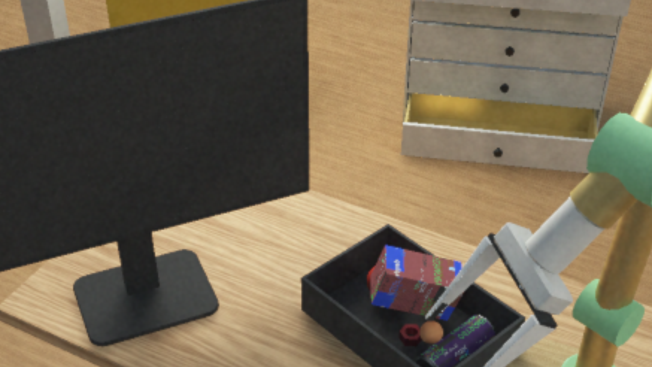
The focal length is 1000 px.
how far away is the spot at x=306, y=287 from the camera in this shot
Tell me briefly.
Approximately 1.61 m.
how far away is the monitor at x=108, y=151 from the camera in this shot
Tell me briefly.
Approximately 1.47 m.
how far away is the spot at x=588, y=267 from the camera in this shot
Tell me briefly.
Approximately 2.68 m.
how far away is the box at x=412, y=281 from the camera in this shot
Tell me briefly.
Approximately 1.51 m.
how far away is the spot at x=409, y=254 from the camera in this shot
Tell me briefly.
Approximately 1.54 m.
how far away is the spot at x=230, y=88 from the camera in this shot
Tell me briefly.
Approximately 1.49 m.
